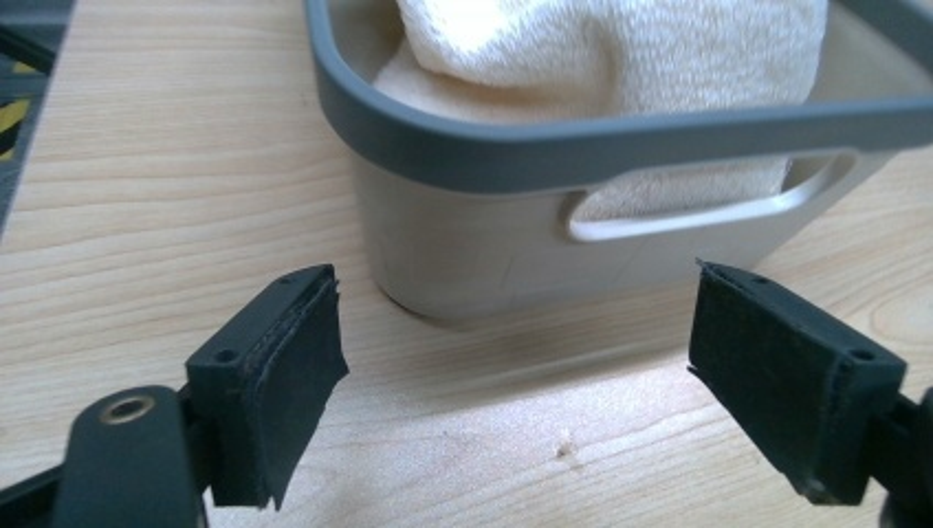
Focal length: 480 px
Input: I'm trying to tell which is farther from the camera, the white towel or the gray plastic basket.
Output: the white towel
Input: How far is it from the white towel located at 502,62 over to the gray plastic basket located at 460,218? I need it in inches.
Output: ~2.2 inches
